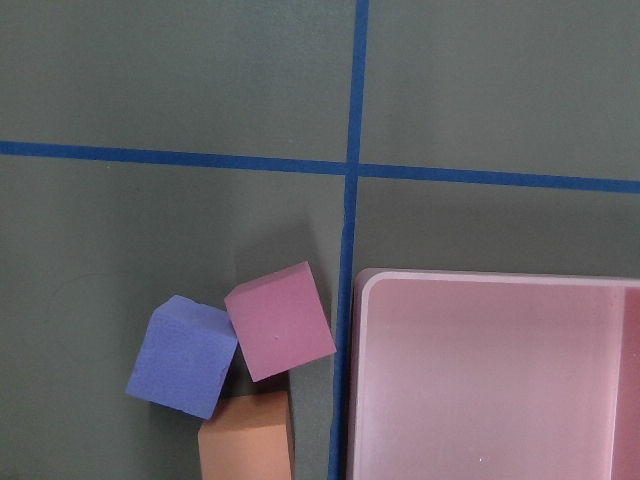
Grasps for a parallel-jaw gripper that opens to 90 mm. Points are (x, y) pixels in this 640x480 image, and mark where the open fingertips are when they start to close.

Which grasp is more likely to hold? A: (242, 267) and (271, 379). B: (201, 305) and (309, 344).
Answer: A

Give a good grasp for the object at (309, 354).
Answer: [[211, 293], [279, 374]]

